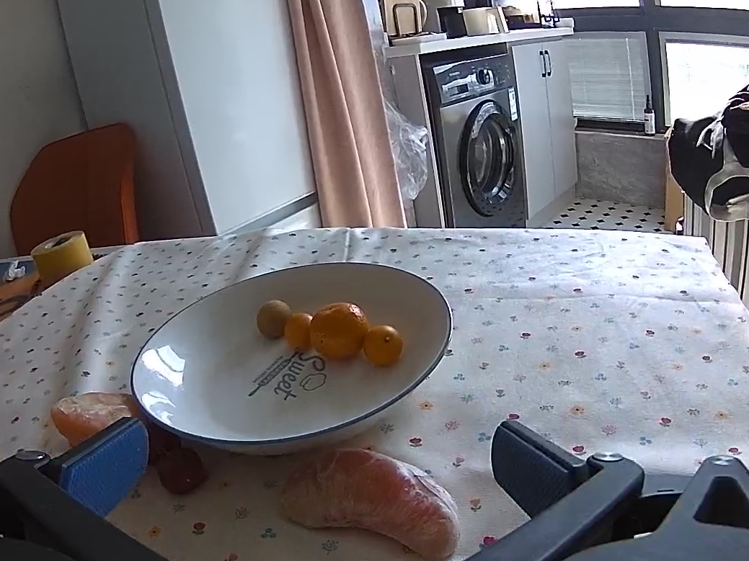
- If a ripple spread out evenly in all directions from the camera, which object would it pass first, the yellow tape roll or the tiny tan round fruit at (275, 314)?
a: the tiny tan round fruit
b: the yellow tape roll
- a
- After the wrist spins the camera 180 degrees about its viewing axis, where does the yellow tape roll appear, left or right?
a: right
b: left
- a
- Mirror this picture across its vertical midline: is the yellow tape roll now right or left of centre?
a: left
b: right
- b
- Suppose a depth-based mist overlay is applied to the picture. Which of the yellow tape roll or the tiny orange round fruit at (339, 327) would be hidden less by the mist?
a: the tiny orange round fruit
b: the yellow tape roll
- a
